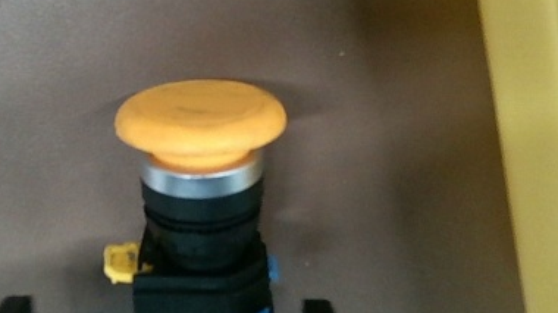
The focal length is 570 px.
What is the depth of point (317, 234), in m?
0.159
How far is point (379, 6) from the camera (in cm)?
14.0
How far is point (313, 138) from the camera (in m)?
0.150
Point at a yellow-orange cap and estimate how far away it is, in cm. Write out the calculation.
Pixel: (201, 124)
Edges: (116, 126), (285, 126)
Size in pixels = 285 - 116 = 169 px
Actual size: about 3.7 cm
Depth = focal length * actual size / size in pixels = 570 * 3.7 / 169 = 12.5 cm
